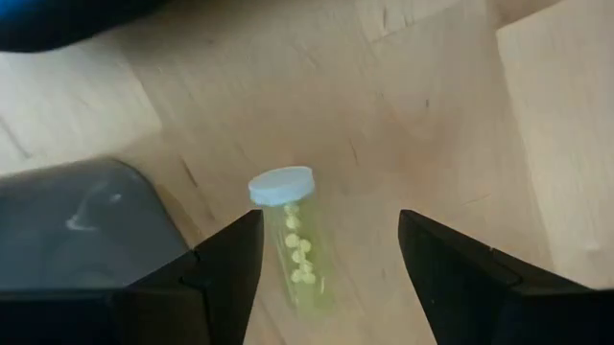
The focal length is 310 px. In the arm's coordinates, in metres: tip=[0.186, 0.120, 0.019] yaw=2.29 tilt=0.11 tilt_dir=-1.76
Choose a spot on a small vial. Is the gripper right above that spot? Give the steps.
Small vial: at (292, 235)
Going straight down, the gripper lands at: (333, 190)
Error right in the picture ≈ -0.018 m
Error up in the picture ≈ -0.022 m
Picture right, in the arm's axes = (cos(yaw), sin(yaw)) = (cos(2.29), sin(2.29)) = (-0.659, 0.752)
Picture up, in the arm's axes = (-sin(yaw), cos(yaw)) = (-0.752, -0.659)
Move = error right * picture right + error up * picture up = -0.018 * (-0.659, 0.752) + (-0.022) * (-0.752, -0.659) = (0.028, 0.001) m
Goal = tip + move = (0.186, 0.120) + (0.028, 0.001) = (0.214, 0.121) m
Distance to move = sqrt(0.028^2 + 0.001^2) = 0.028 m
Lined up (within 0.02 m)? 0.028 >= 0.02, so no
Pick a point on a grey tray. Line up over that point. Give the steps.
Grey tray: at (78, 230)
Going straight down, the gripper lands at: (333, 190)
Error right in the picture ≈ -0.119 m
Error up in the picture ≈ -0.019 m
Picture right, in the arm's axes = (cos(yaw), sin(yaw)) = (cos(2.29), sin(2.29)) = (-0.659, 0.752)
Picture up, in the arm's axes = (-sin(yaw), cos(yaw)) = (-0.752, -0.659)
Move = error right * picture right + error up * picture up = -0.119 * (-0.659, 0.752) + (-0.019) * (-0.752, -0.659) = (0.093, -0.077) m
Goal = tip + move = (0.186, 0.120) + (0.093, -0.077) = (0.279, 0.043) m
Distance to move = sqrt(0.093^2 + (-0.077)^2) = 0.121 m
Already lined up (within 0.02 m)? 0.121 >= 0.02, so no
